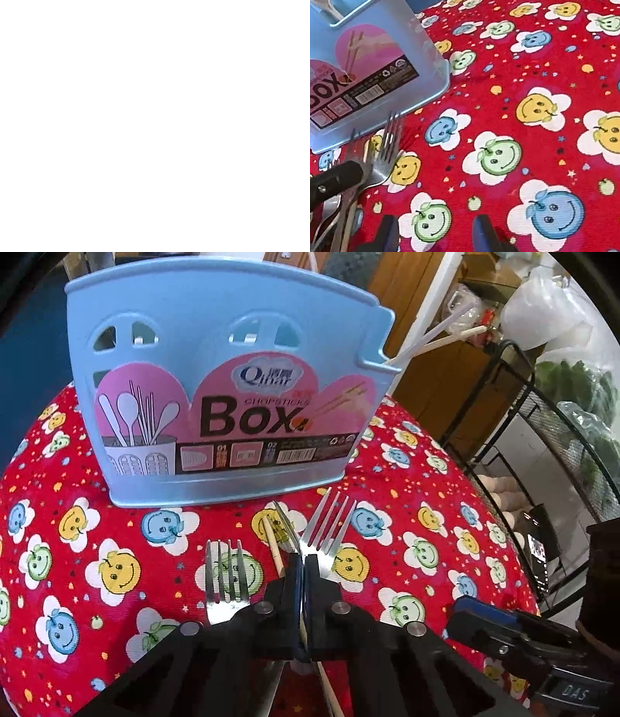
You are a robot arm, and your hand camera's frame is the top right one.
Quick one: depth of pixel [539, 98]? 18.0 cm
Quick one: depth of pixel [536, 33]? 23.9 cm
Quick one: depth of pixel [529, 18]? 26.2 cm
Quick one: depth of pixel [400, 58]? 20.8 cm
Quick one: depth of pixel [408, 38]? 20.2 cm
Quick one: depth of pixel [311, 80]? 20.1 cm
